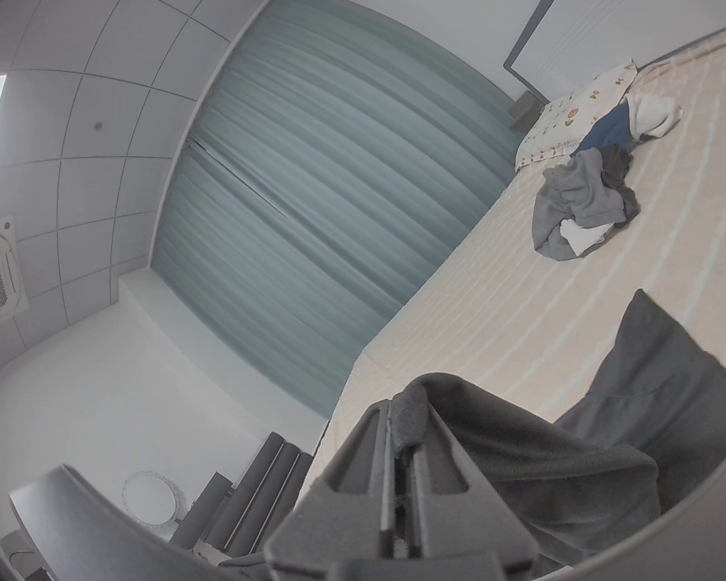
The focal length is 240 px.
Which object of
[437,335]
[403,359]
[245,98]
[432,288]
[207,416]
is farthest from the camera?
[207,416]

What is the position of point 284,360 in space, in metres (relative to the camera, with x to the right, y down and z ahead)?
(-0.802, 0.714, 2.394)

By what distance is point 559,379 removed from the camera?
26.8 cm

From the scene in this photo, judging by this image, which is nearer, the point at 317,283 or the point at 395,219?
the point at 395,219

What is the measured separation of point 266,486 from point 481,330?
231.7 cm

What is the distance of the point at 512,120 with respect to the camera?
1.23 metres

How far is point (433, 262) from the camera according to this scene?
1691 millimetres

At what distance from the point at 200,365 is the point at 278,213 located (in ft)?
5.63

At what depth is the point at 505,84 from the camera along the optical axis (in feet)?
3.47

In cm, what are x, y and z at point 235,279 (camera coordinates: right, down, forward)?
(-122.8, -9.6, 220.2)

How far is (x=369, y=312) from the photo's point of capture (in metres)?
1.96

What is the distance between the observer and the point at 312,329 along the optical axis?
2.16 metres

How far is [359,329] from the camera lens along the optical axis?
6.699ft

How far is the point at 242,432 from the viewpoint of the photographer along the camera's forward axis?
2.24 m

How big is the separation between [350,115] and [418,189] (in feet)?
2.41

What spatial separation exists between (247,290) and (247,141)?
4.321ft

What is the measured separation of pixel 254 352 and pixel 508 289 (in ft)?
8.36

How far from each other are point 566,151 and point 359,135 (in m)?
1.32

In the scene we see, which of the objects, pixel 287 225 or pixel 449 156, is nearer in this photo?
pixel 449 156

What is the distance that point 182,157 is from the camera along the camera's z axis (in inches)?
74.88

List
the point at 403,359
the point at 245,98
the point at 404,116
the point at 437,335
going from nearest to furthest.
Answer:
the point at 437,335 < the point at 403,359 < the point at 404,116 < the point at 245,98

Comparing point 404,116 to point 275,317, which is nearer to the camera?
point 404,116

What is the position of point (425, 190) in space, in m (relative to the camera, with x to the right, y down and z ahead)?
(0.422, -0.682, 1.531)
